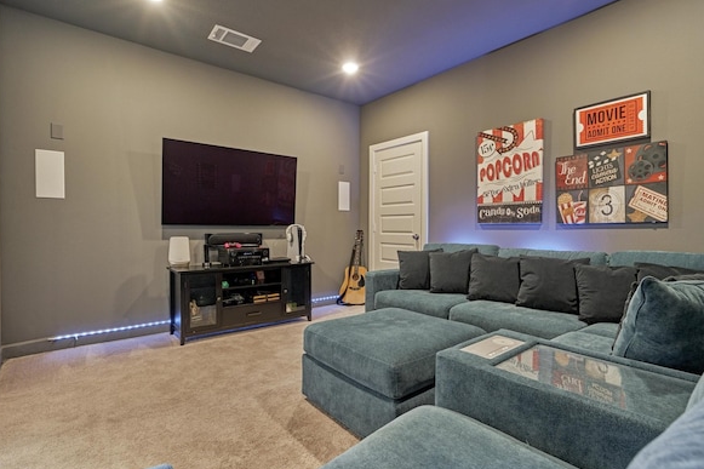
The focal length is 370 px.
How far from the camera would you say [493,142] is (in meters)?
3.70

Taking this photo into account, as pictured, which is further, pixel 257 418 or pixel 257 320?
pixel 257 320

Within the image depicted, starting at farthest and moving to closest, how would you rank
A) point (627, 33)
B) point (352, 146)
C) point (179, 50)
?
point (352, 146)
point (179, 50)
point (627, 33)

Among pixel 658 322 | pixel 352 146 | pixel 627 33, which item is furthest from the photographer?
pixel 352 146

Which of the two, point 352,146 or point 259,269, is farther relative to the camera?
point 352,146

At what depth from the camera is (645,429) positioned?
0.90 meters

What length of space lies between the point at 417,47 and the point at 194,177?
2569mm

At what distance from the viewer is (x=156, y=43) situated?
140 inches

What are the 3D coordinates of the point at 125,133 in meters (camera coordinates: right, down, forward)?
(-2.15, -0.95, 3.52)

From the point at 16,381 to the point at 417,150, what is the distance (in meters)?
4.19

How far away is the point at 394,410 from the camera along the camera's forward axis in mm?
1629

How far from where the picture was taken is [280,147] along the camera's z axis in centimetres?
454

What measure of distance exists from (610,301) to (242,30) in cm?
357

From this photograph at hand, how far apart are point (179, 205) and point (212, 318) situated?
118cm

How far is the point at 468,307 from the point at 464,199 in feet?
5.32

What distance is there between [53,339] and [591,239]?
4.63 metres

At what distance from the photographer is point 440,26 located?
3.21 m

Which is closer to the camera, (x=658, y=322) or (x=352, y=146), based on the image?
(x=658, y=322)

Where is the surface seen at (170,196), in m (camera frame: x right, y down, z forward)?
(-1.80, -0.37, 3.66)

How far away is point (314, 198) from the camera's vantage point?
4.85 meters

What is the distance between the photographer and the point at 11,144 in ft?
9.80

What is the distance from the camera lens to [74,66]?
3272mm

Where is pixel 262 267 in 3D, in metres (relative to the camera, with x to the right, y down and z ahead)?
(-0.93, 0.34, 3.82)
